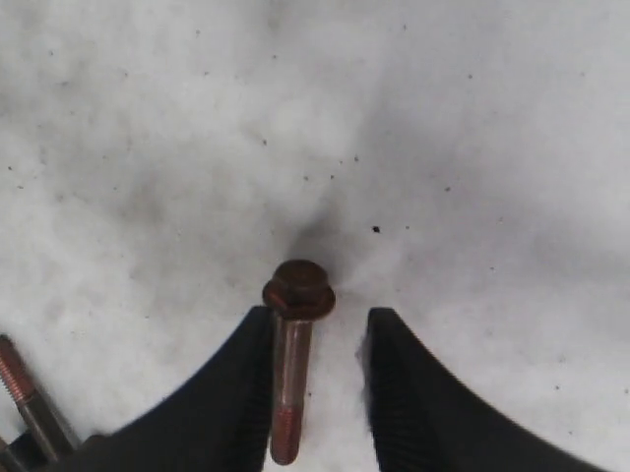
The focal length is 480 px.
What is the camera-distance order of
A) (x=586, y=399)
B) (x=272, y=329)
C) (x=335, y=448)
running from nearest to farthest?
1. (x=272, y=329)
2. (x=586, y=399)
3. (x=335, y=448)

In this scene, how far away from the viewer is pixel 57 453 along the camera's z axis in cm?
20.1

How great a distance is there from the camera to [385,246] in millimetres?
131

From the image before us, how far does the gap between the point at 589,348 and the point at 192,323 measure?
11.7 centimetres

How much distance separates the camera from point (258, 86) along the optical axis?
0.422 ft

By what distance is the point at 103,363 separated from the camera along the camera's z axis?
0.613ft

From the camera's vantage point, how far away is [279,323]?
0.440ft

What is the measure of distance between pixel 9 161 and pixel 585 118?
175 mm

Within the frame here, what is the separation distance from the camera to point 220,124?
13.6 centimetres

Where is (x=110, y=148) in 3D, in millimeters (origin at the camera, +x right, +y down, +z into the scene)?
(-64, -21, 152)

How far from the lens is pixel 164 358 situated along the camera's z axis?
6.88 inches

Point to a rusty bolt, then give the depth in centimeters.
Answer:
[292, 369], 14.2 centimeters

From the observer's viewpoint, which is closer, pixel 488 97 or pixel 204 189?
pixel 488 97

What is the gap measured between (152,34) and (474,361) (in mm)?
126

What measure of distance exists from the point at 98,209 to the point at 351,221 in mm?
87

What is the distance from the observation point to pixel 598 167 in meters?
0.108

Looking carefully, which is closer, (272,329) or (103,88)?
(272,329)

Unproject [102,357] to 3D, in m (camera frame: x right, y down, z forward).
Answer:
(-0.081, 0.054, 0.186)
